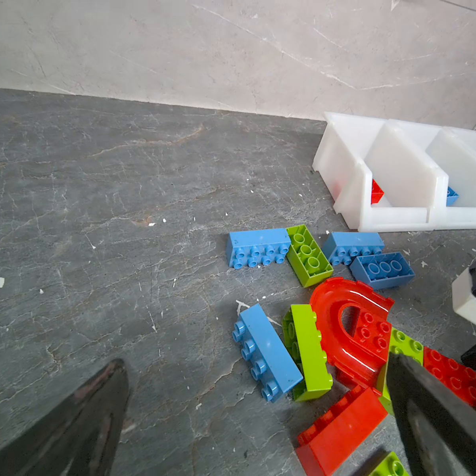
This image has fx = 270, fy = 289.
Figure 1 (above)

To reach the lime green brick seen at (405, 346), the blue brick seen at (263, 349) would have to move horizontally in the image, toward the right.
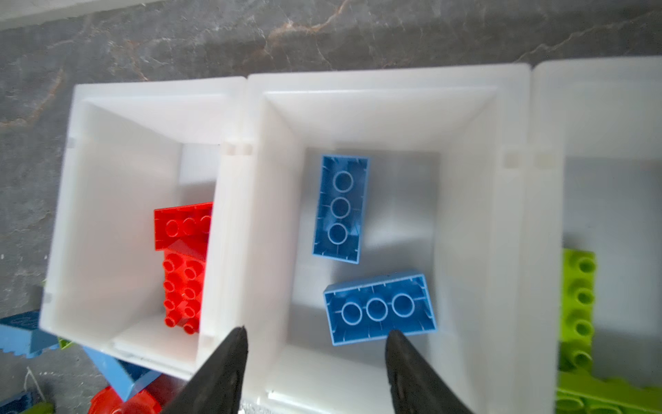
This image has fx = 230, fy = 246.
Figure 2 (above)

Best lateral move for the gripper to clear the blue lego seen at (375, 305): left.
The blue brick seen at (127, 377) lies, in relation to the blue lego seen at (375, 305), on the left side of it in the image.
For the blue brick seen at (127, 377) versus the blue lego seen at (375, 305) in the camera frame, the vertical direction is down.
